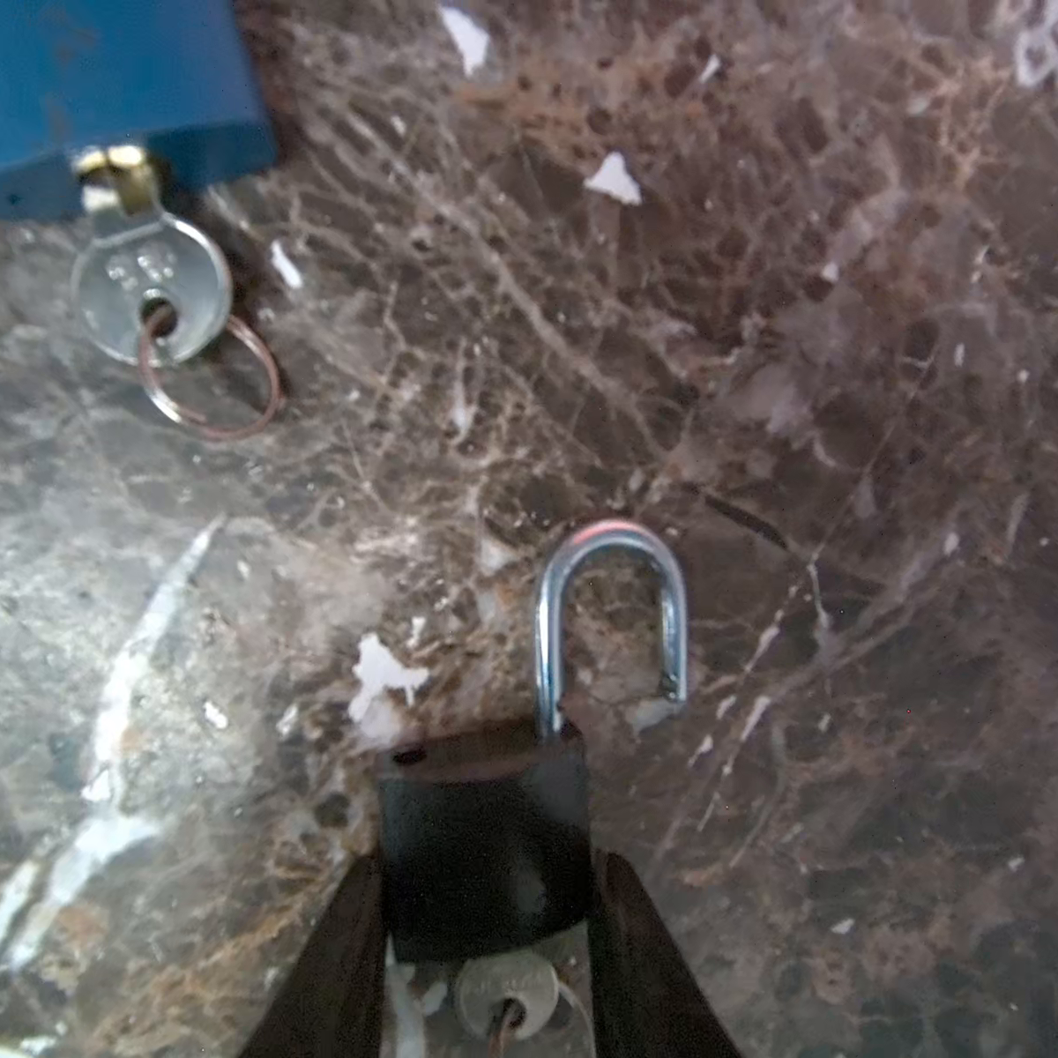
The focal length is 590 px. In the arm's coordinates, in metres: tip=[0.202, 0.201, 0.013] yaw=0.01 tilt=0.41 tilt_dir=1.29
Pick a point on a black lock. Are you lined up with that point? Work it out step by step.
Black lock: pixel (481, 825)
Where the gripper would land: (475, 888)
Error right in the picture ≈ 0.000 m
Error up in the picture ≈ 0.015 m
Picture right, in the arm's axes = (cos(yaw), sin(yaw)) = (cos(0.01), sin(0.01)) = (1.000, 0.010)
Picture up, in the arm's axes = (-sin(yaw), cos(yaw)) = (-0.010, 1.000)
Move = error right × picture right + error up × picture up = 0.000 × (1.000, 0.010) + 0.015 × (-0.010, 1.000) = (0.000, 0.015) m
Goal = tip + move = (0.202, 0.201) + (0.000, 0.015) = (0.202, 0.216) m
Distance to move = √(0.000² + 0.015²) = 0.015 m
Lined up (within 0.02 m)? 0.015 < 0.02, so yes
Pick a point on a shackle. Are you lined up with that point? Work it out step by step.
Shackle: pixel (614, 605)
Where the gripper would land: (475, 888)
Error right in the picture ≈ 0.023 m
Error up in the picture ≈ 0.041 m
Picture right, in the arm's axes = (cos(yaw), sin(yaw)) = (cos(0.01), sin(0.01)) = (1.000, 0.010)
Picture up, in the arm's axes = (-sin(yaw), cos(yaw)) = (-0.010, 1.000)
Move = error right × picture right + error up × picture up = 0.023 × (1.000, 0.010) + 0.041 × (-0.010, 1.000) = (0.023, 0.041) m
Goal = tip + move = (0.202, 0.201) + (0.023, 0.041) = (0.225, 0.242) m
Distance to move = √(0.023² + 0.041²) = 0.047 m
Lined up (within 0.02 m)? 0.047 ≥ 0.02, so no
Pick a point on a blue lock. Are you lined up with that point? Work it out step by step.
Blue lock: pixel (73, 91)
Where the gripper would land: (475, 888)
Error right in the picture ≈ -0.047 m
Error up in the picture ≈ 0.100 m
Picture right, in the arm's axes = (cos(yaw), sin(yaw)) = (cos(0.01), sin(0.01)) = (1.000, 0.010)
Picture up, in the arm's axes = (-sin(yaw), cos(yaw)) = (-0.010, 1.000)
Move = error right × picture right + error up × picture up = -0.047 × (1.000, 0.010) + 0.100 × (-0.010, 1.000) = (-0.048, 0.100) m
Goal = tip + move = (0.202, 0.201) + (-0.048, 0.100) = (0.154, 0.301) m
Distance to move = √((-0.048)² + 0.100²) = 0.111 m
Lined up (within 0.02 m)? 0.111 ≥ 0.02, so no
